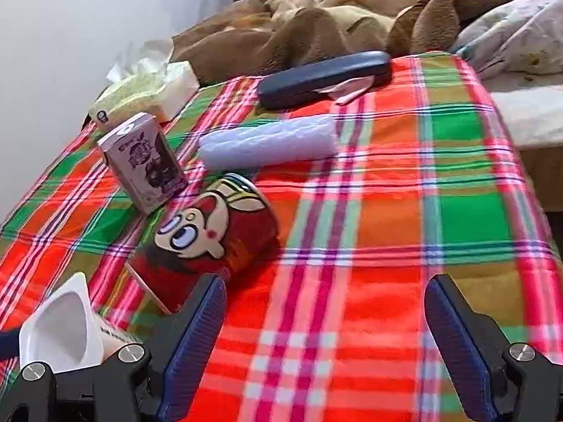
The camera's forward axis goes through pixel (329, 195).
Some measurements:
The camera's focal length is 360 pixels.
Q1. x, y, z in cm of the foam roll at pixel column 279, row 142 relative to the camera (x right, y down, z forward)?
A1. (-3.1, -3.6, 26.7)

